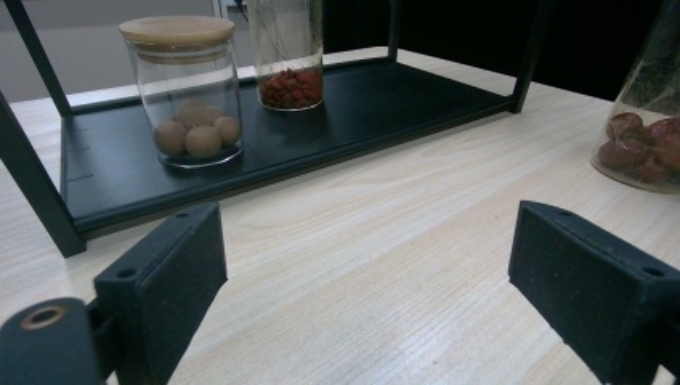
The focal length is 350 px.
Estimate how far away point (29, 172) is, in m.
0.153
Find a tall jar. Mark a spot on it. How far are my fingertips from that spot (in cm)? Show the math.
Where the fingertips would meet: pixel (369, 215), depth ≈ 11.4 cm
Tall jar: pixel (178, 44), depth ≈ 19.6 cm
Ahead = object depth - fingertip depth = 19.6 - 11.4 = 8.2 cm
Right of the fingertips ≈ -10.1 cm
Down from the fingertips ≈ -9.2 cm
Straight-line distance = sqrt(ahead^2 + right^2 + down^2) = sqrt(8.2^2 + (-10.1)^2 + (-9.2)^2) = 15.9 cm
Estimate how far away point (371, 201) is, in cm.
22.5
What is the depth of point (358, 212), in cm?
21.4
